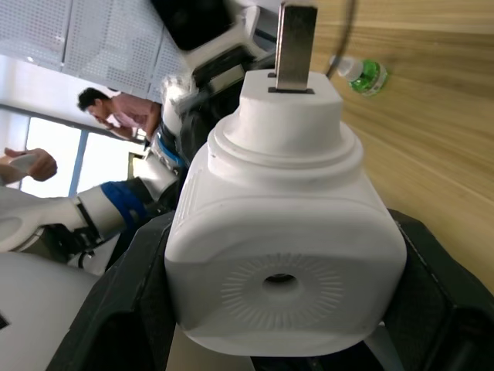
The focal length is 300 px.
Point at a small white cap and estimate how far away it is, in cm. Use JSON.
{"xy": [350, 67], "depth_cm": 36.8}
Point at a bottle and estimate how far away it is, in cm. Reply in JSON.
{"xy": [366, 75], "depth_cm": 38.4}
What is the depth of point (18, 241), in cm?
28.3
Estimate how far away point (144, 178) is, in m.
0.353
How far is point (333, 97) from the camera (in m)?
0.063
